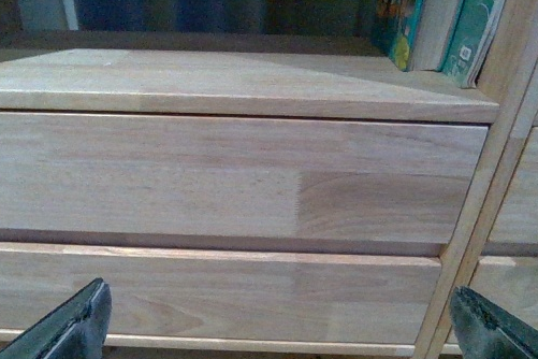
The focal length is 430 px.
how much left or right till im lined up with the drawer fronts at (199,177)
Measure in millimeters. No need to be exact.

Left by 50 millimeters.

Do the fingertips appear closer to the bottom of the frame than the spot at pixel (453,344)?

No.

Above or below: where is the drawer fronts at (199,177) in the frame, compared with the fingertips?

Above.

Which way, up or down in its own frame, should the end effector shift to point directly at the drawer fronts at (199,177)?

Down.

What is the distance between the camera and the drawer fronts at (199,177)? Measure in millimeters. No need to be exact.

421 millimeters.

